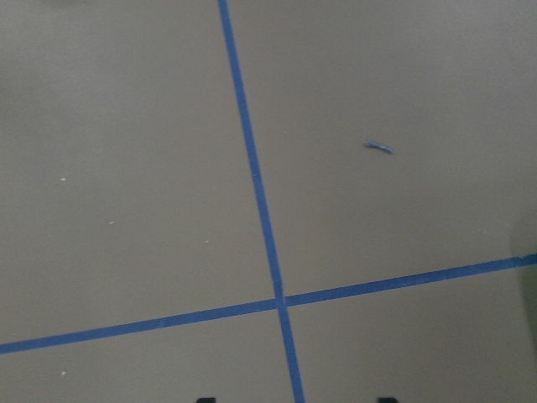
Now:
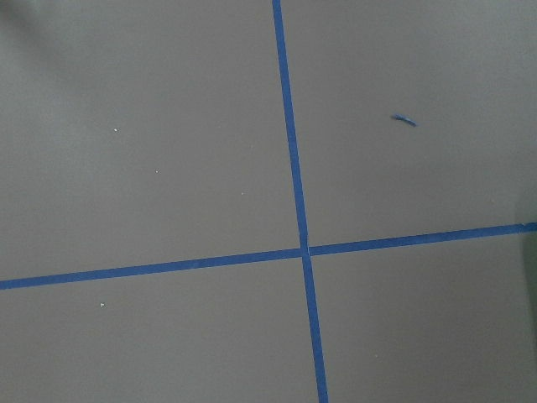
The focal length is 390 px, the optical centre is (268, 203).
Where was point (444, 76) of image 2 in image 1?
[422, 95]
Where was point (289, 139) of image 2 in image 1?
[256, 177]
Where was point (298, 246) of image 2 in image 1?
[272, 296]
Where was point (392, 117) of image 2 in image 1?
[364, 145]
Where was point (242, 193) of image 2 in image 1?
[208, 241]
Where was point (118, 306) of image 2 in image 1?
[80, 375]
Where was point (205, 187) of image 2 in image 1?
[167, 237]
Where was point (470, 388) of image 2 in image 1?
out of view
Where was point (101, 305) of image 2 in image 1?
[63, 372]
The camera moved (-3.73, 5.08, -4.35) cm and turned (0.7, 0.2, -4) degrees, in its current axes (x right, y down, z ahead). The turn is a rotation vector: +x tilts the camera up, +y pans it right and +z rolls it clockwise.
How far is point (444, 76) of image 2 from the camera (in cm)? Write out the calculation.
Same point in image 1: (422, 95)
Lens distortion: small
With the camera's turn undone = (422, 95) rotated by (-0.7, -0.2, 4) degrees = (427, 111)
Parallax in y = 111 - 76 = 35 px
Pixels from centre = 111 - 203 = -92 px
Depth = (focal length * move down - pixels from centre * move ahead) / parallax = (390 * 5.08 - (-92) * (-4.35)) / 35 = (1981.2 - 400.2) / 35 = 1581 / 35 = 45.2 cm
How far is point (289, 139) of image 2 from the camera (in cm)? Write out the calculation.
Same point in image 1: (256, 177)
Lens distortion: small
With the camera's turn undone = (256, 177) rotated by (-0.7, -0.2, 4) degrees = (256, 181)
Parallax in y = 181 - 139 = 42 px
Pixels from centre = 181 - 203 = -22 px
Depth = (focal length * move down - pixels from centre * move ahead) / parallax = (390 * 5.08 - (-22) * (-4.35)) / 42 = (1981.2 - 95.7) / 42 = 1885.5 / 42 = 44.9 cm
